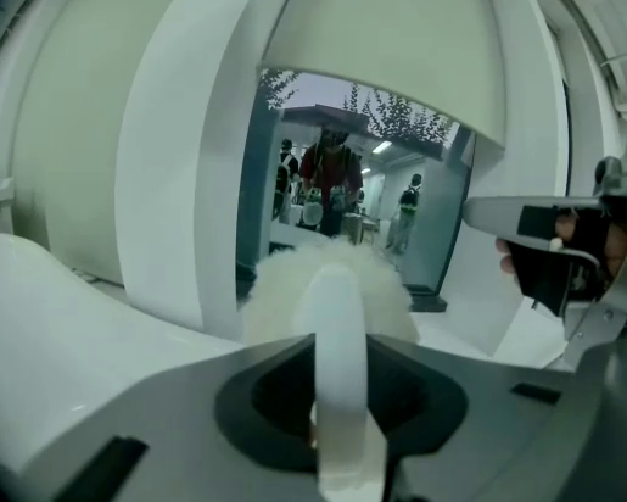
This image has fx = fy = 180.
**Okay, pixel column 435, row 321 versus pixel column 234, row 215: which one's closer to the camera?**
pixel column 234, row 215

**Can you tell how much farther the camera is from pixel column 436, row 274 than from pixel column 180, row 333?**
~0.420 metres

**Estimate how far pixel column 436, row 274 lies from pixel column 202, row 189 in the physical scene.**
~0.893 metres

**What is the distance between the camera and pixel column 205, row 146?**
~0.257 metres

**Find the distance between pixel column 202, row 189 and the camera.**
~0.287 metres

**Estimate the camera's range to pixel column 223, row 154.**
~0.326 metres

